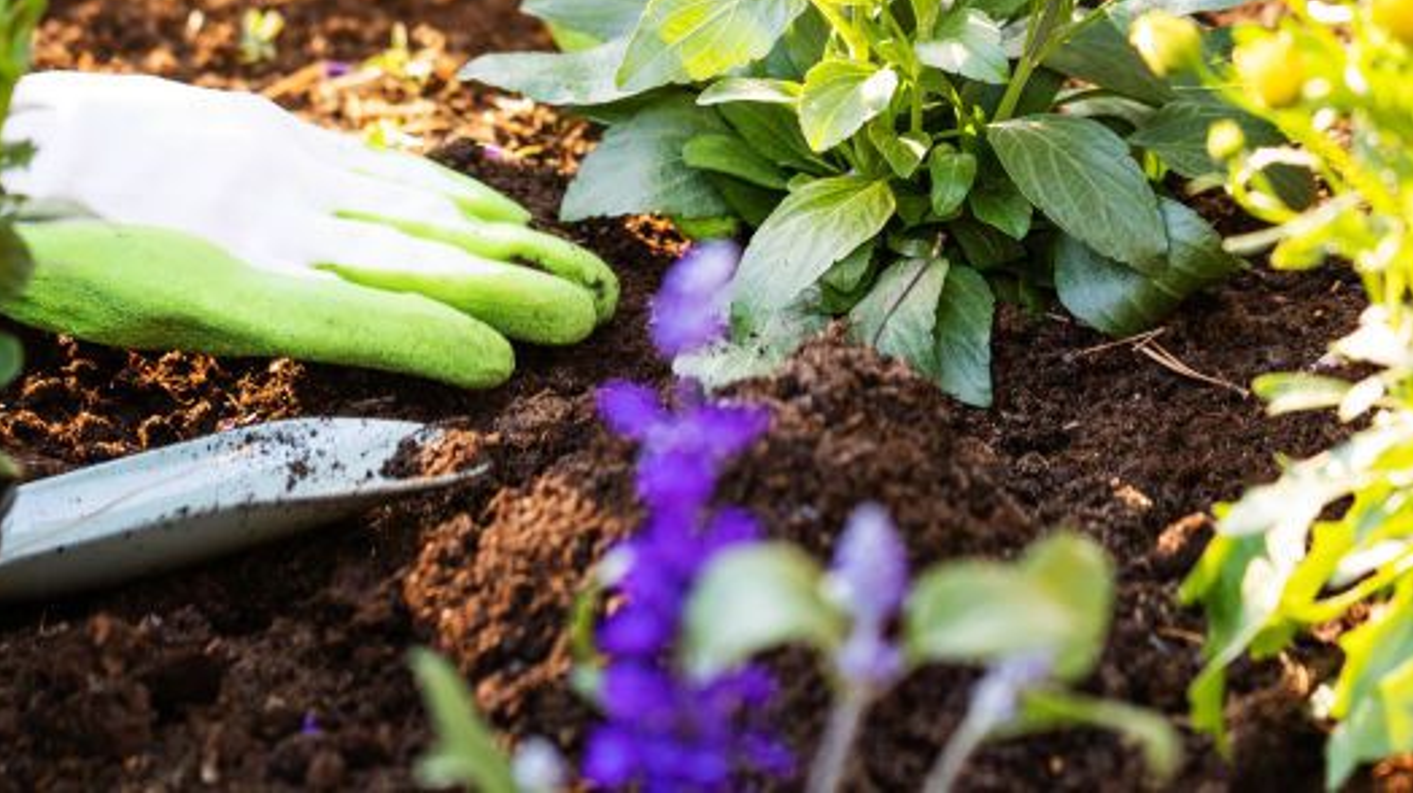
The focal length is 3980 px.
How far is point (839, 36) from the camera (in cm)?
109.6
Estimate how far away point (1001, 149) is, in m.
1.088
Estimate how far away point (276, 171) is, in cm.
113.9
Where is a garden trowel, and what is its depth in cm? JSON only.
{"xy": [122, 505], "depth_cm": 102.4}
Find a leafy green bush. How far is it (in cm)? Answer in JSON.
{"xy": [910, 47], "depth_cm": 108.1}
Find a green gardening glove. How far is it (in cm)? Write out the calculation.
Pixel: (279, 238)
Endpoints: (14, 179), (616, 308)
Size in the image = √((616 - 14)² + (308 - 179)²) = 616 px
Actual size ≈ 17.2 cm
Depth = focal length × actual size / size in the image = 3980 × 17.2 / 616 = 111.1 cm
